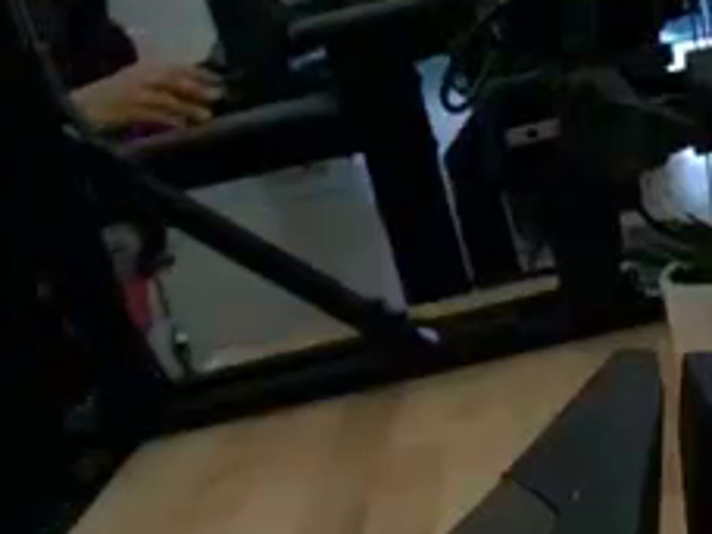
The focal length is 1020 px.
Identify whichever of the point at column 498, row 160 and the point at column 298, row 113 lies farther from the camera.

point at column 298, row 113

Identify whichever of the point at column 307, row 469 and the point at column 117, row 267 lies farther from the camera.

point at column 117, row 267

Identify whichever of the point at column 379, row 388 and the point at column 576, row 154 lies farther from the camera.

point at column 379, row 388

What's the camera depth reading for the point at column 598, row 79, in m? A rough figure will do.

0.55

